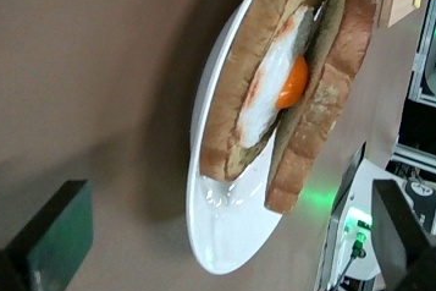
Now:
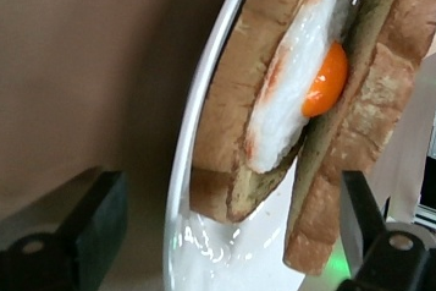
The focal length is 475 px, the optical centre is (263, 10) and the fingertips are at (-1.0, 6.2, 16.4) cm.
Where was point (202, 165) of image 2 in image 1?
[207, 146]
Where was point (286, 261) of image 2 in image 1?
[266, 205]
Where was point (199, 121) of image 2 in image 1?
[205, 124]
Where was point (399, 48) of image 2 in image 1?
[340, 67]
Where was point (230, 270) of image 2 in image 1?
[228, 212]
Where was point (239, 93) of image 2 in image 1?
[231, 100]
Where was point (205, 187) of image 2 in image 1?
[209, 160]
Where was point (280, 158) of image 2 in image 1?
[261, 136]
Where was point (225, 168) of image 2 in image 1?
[222, 147]
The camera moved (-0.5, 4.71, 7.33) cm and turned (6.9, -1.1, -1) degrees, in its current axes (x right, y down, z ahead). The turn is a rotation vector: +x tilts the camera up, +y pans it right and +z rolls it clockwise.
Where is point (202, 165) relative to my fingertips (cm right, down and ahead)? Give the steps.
Match in image 1: (207, 146)
Lens distortion: small
Corrected for the turn = (207, 146) rotated by (-6.9, 1.1, 1) degrees = (211, 209)
Disparity in y = 209 - 165 = 44 px
Pixels from centre = 209 - 10 = 199 px
Depth = (focal length * move down - pixels from centre * move ahead) / disparity = (475 * 4.71 - 199 * 7.33) / 44 = (2237.25 - 1458.67) / 44 = 778.58 / 44 = 17.7 cm
Right of the camera = (x - centre x) * depth / focal length = (202 - 263) * 17.7 / 475 = -2.3 cm
Down from the camera = (y - centre y) * depth / focal length = (165 - 10) * 17.7 / 475 = 5.8 cm
Offset = (right, down, depth) - fingertips = (-2.3, 5.8, 17.7) - (-1.0, 6.2, 16.4) = (-1.3, -0.4, 1.3) cm
If I closed now, would that point be between the fingertips? maybe
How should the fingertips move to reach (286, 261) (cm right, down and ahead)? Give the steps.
Match in image 1: (266, 205)
Lens distortion: small
Corrected for the turn = (266, 205) rotated by (-6.9, 1.1, 1) degrees = (271, 276)
Disparity in x = 271 - 286 = -15 px
Pixels from centre = 271 - 263 = 8 px
Depth = (focal length * move right - pixels from centre * move ahead) / disparity = (475 * (-0.5) - 8 * 7.33) / (-15) = (-237.5 - 58.64) / (-15) = -296.14 / (-15) = 19.7 cm
Right of the camera = (x - centre x) * depth / focal length = (286 - 263) * 19.7 / 475 = 1.0 cm
Down from the camera = (y - centre y) * depth / focal length = (261 - 10) * 19.7 / 475 = 10.4 cm
Offset = (right, down, depth) - fingertips = (1.0, 10.4, 19.7) - (-1.0, 6.2, 16.4) = (2.0, 4.2, 3.3) cm
If I closed now, would that point be between the fingertips? no
